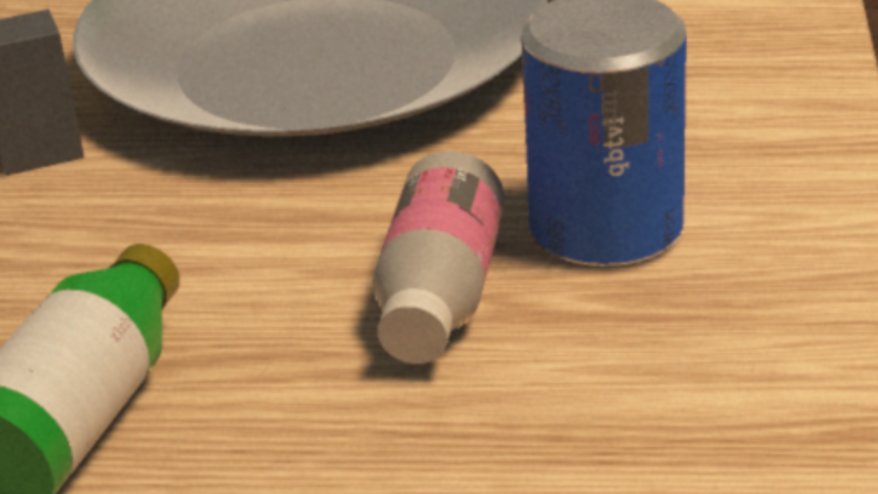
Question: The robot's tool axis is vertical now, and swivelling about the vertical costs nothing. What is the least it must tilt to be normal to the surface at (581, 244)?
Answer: 90 deg

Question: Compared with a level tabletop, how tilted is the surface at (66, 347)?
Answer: 26 deg

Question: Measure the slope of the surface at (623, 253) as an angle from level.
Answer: 89 deg

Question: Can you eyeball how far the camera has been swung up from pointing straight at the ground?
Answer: 56 deg

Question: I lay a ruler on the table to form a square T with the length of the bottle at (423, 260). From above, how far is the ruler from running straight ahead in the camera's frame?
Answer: 80 deg

